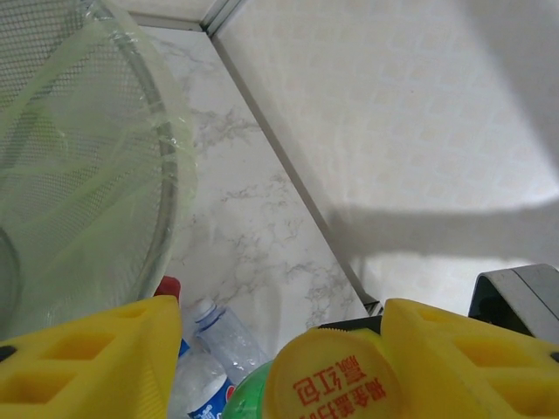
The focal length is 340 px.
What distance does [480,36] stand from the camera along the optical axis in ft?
1.696

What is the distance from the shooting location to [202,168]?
56.4 centimetres

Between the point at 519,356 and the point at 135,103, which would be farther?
the point at 135,103

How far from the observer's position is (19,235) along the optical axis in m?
0.308

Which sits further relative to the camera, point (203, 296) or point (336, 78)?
point (336, 78)

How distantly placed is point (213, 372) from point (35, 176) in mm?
282

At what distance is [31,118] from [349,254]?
2.182 feet

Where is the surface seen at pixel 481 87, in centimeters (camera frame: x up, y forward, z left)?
(19.1, 53.8, -32.3)

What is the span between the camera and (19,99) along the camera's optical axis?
223 millimetres

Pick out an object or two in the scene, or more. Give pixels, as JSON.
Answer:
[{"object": "clear blue-labelled bottle", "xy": [205, 367]}, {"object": "red cap", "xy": [168, 285]}]

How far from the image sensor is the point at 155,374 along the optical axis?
7.9 centimetres

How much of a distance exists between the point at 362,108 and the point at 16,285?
59.2 cm

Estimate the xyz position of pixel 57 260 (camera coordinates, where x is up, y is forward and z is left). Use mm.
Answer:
(-39, 253, 165)

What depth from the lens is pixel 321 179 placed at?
0.758m

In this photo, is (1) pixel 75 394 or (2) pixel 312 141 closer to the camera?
(1) pixel 75 394

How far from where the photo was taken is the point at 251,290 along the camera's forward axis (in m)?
0.536

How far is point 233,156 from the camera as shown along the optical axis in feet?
2.062

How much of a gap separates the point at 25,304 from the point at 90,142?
192mm
